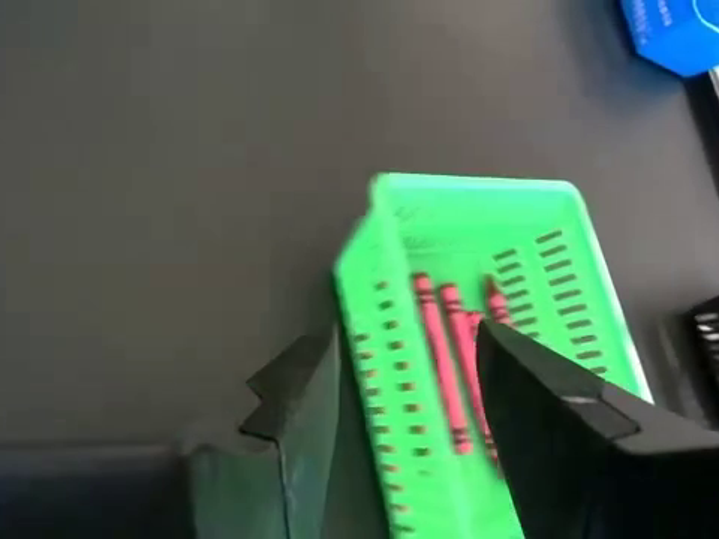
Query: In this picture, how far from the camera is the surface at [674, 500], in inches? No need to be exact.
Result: Roughly 2 in.
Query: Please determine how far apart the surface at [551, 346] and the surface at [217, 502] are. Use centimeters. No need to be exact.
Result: About 21 cm apart.
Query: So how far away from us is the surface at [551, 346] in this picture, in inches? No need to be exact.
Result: That's 9 in.
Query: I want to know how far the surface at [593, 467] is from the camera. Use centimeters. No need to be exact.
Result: The surface at [593, 467] sits about 6 cm away.
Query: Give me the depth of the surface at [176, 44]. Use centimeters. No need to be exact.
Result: 20 cm.
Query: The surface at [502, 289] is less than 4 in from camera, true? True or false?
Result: False.
